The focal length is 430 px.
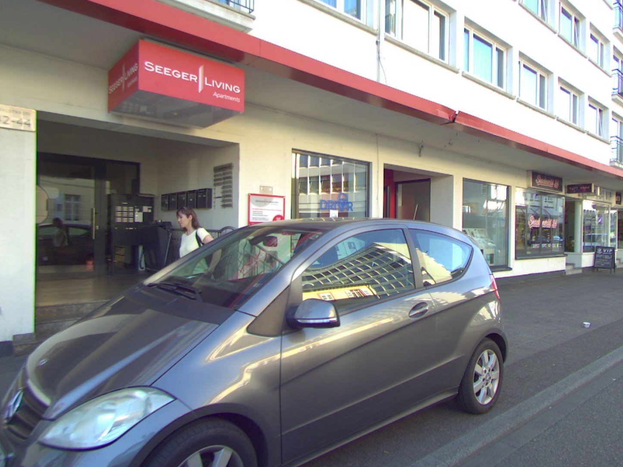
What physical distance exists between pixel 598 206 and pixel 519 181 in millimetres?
8813

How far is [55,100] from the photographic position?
16.9 ft

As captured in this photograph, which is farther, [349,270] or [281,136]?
[281,136]

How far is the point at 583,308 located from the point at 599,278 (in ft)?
20.9

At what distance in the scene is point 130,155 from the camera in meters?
9.14

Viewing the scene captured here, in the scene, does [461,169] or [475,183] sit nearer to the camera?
[461,169]

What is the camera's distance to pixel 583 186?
14.5 metres

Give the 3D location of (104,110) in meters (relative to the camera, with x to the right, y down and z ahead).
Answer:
(-2.57, -1.48, 5.45)

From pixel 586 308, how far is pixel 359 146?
540 cm

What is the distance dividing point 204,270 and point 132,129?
150 inches

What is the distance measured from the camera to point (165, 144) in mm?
9082

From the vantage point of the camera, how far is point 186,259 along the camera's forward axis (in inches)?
134

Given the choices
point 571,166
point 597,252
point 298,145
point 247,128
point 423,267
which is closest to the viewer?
point 423,267

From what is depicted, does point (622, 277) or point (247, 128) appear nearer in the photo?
point (247, 128)

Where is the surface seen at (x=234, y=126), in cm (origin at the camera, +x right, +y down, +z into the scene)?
(-117, -158, 663)

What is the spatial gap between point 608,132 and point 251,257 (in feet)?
67.8

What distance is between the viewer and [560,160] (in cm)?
1178

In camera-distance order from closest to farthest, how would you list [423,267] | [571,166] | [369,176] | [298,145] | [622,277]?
[423,267] < [298,145] < [369,176] < [571,166] < [622,277]

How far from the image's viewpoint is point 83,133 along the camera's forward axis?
8.59 m

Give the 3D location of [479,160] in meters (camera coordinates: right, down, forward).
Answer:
(4.45, -1.86, 11.16)

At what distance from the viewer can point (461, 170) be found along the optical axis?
34.9ft

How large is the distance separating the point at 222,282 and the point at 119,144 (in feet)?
21.7

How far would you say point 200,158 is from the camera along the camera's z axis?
7.74 meters
